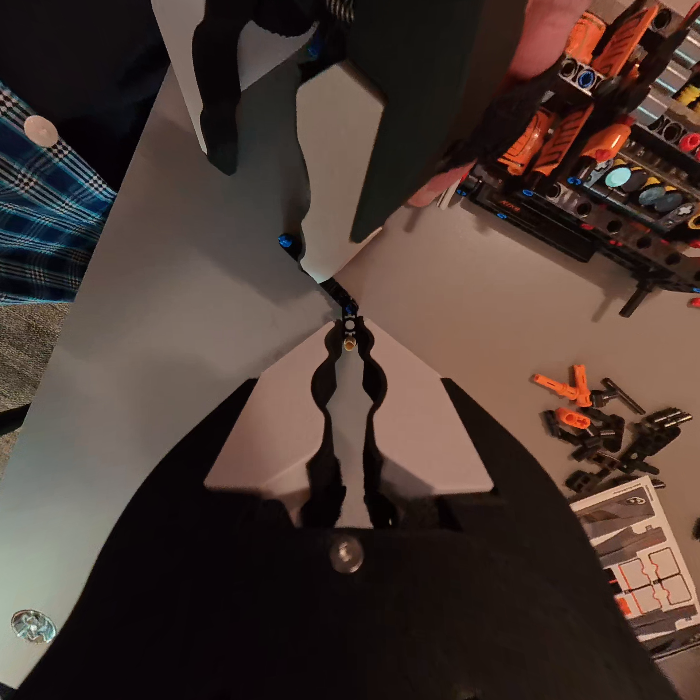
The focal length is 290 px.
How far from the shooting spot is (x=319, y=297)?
0.167 meters

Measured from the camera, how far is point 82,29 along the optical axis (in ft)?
0.384

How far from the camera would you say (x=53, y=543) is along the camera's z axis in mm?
211

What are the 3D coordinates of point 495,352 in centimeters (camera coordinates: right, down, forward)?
(8.4, 0.1, 17.1)

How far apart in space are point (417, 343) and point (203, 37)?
14.7cm

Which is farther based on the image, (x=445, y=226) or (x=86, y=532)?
(x=86, y=532)

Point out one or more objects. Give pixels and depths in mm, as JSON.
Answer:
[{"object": "beam", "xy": [342, 303], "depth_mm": 161}, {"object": "model", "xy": [591, 151], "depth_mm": 109}, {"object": "booklet", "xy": [644, 560], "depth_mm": 192}, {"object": "bench", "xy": [170, 341], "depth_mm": 176}]

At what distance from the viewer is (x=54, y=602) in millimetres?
224

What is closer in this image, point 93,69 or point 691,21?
point 691,21

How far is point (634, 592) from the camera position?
7.81 inches

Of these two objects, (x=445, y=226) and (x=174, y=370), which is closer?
(x=445, y=226)

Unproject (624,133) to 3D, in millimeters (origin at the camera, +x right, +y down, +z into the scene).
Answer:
(96, -75, 102)

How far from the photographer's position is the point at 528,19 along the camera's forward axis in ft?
0.202

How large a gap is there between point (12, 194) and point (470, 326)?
23.1 centimetres

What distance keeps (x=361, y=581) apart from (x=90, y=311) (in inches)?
8.19

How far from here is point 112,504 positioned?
0.665 ft

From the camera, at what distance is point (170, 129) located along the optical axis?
0.150 meters

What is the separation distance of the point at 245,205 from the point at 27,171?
89 millimetres
